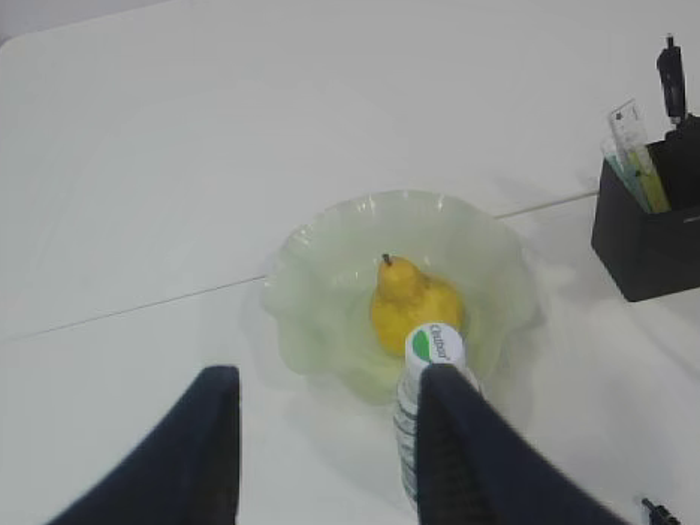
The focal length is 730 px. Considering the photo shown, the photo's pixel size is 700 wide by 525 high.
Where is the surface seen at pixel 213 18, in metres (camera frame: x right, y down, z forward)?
(-0.197, -0.351, 1.036)

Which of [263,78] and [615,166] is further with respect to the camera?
[263,78]

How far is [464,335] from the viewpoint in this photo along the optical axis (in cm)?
60.4

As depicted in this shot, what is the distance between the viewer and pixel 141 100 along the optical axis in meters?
0.92

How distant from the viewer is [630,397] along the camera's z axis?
563 mm

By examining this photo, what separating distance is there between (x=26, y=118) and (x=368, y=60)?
44.6 cm

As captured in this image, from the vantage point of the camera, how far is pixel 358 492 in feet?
1.76

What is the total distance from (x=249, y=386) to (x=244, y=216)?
0.680ft

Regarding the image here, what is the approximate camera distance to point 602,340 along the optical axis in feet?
1.96

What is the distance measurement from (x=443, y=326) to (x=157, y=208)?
462 millimetres

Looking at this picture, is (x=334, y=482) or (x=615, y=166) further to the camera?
(x=615, y=166)

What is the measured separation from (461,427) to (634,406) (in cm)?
50.5

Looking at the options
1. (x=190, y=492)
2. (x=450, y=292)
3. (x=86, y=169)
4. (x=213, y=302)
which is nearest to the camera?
(x=190, y=492)

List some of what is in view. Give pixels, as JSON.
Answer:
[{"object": "clear ruler", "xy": [637, 151]}]

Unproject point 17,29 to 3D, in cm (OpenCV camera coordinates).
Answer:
(-49.7, -34.9, 106.9)

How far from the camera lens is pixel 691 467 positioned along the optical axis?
0.52 m

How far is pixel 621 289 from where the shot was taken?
2.052 feet

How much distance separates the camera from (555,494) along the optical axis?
0.275 feet
